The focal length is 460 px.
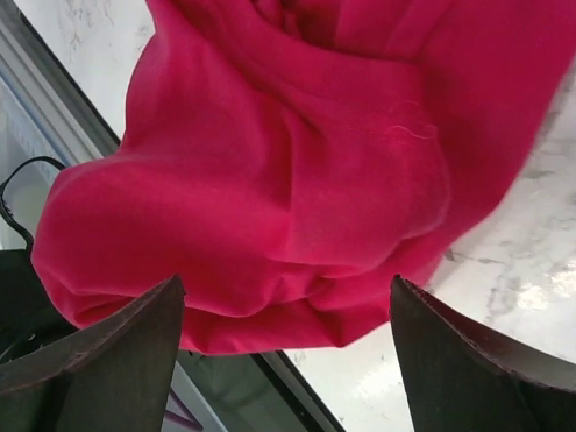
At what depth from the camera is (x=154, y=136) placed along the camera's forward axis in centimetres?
23.5

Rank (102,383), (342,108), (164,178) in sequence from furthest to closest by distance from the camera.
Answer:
(164,178)
(342,108)
(102,383)

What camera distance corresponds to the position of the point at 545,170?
16.9cm

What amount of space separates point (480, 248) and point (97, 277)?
0.554 ft

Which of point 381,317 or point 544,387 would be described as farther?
point 381,317

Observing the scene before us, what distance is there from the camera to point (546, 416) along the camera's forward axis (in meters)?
0.06

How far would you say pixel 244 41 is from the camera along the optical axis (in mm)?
201

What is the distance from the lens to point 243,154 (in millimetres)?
179

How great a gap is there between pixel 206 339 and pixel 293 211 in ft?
0.32

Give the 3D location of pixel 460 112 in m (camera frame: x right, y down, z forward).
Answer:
(0.059, -0.036, 0.157)

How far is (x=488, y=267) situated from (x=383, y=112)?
0.09 m

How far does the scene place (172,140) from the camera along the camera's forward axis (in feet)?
0.71

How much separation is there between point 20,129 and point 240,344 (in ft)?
1.37

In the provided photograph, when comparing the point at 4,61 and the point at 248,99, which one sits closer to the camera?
the point at 248,99

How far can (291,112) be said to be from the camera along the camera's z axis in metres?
0.18

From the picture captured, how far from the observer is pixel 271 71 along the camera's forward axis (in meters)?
0.19

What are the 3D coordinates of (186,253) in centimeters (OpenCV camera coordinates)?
(-4.6, 1.7, 20.8)

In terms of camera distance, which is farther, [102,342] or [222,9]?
[222,9]

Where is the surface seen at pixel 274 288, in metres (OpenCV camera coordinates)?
(-0.007, 0.034, 0.217)

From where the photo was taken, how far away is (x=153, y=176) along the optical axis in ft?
0.63

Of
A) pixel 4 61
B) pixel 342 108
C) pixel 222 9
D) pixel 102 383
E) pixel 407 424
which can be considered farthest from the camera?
pixel 4 61

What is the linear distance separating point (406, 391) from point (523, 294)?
3.73 inches

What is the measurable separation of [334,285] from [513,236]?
8.0 cm
